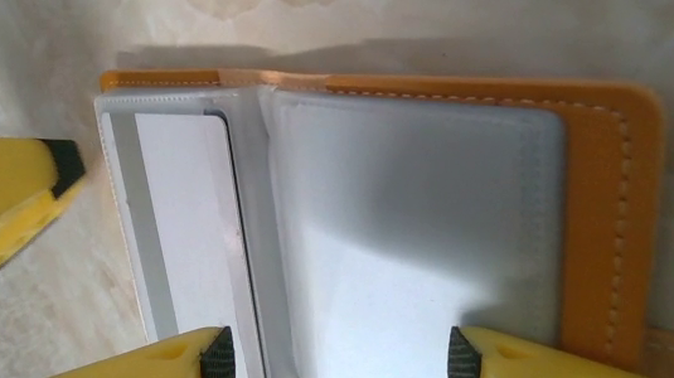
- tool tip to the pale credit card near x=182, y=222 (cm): 6.3
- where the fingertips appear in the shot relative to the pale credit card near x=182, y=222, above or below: below
